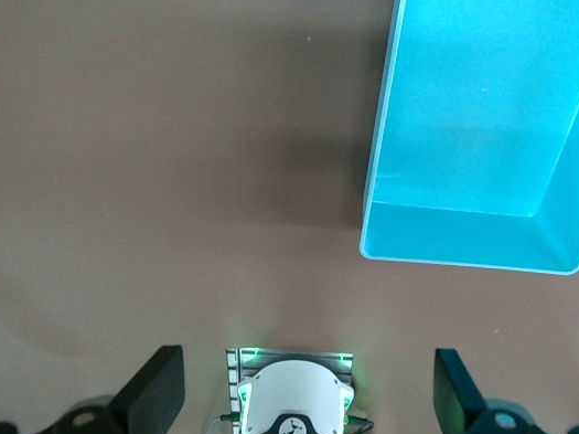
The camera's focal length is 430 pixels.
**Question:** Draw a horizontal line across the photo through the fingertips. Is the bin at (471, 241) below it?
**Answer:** no

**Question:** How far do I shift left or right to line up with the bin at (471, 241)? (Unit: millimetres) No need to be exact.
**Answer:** 161 millimetres right

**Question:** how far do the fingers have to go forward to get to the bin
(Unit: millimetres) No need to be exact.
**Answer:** 316 millimetres

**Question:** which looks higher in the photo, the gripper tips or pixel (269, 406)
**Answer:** the gripper tips

